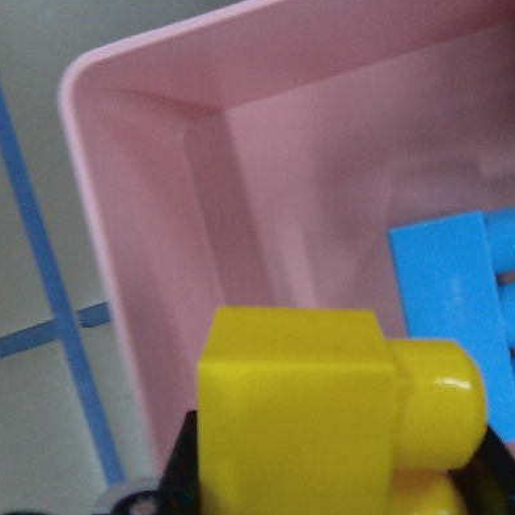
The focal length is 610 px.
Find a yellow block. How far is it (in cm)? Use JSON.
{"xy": [316, 406], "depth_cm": 13.0}
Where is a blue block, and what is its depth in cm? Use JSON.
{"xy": [450, 260], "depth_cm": 24.9}
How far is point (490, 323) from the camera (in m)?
0.248
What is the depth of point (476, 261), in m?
0.248
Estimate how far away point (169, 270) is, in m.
0.241
